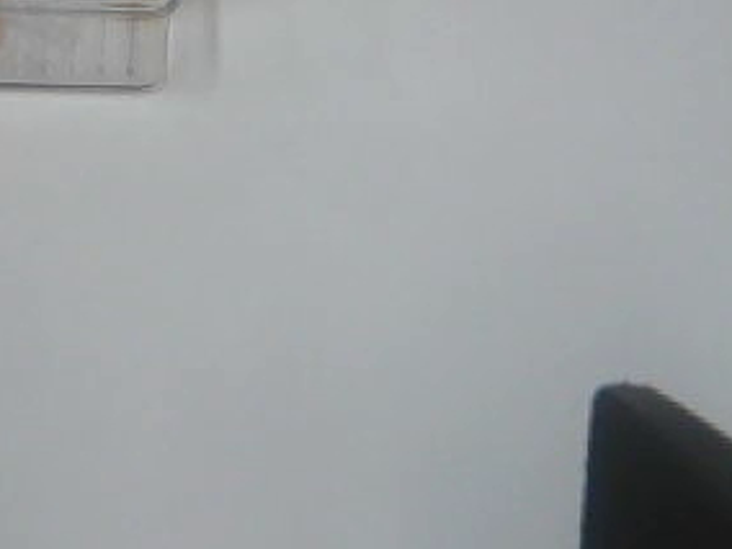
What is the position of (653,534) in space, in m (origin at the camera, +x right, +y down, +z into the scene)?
(0.023, 0.021, 0.112)

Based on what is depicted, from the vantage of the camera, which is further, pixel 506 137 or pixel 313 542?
pixel 506 137

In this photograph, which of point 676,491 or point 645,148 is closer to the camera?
point 676,491

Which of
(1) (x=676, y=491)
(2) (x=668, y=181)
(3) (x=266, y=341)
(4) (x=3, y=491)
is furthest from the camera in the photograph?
(2) (x=668, y=181)

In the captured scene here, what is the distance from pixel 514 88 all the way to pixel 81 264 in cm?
17.5

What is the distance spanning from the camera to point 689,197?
465 millimetres

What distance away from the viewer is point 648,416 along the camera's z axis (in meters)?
0.115

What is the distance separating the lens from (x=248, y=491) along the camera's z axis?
0.378 metres

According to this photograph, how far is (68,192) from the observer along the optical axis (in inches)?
16.97

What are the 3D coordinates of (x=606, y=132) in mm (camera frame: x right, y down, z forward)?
(85, -51, 477)

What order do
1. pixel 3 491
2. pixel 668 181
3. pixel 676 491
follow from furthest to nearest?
pixel 668 181 → pixel 3 491 → pixel 676 491

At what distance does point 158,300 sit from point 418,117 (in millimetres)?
123

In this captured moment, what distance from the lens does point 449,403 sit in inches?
15.90

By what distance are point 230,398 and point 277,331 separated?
0.028 meters

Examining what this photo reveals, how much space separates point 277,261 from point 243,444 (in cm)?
6.8

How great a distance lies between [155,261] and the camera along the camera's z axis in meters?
0.419

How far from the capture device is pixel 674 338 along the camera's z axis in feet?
1.407

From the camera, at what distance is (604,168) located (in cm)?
46.8

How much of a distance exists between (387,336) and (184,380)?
66 mm

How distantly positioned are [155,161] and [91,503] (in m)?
0.129

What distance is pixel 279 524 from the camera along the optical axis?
0.373 m

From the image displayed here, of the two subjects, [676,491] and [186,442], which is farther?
[186,442]

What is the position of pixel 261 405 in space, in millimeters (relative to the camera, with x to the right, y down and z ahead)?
(-32, 40, 394)
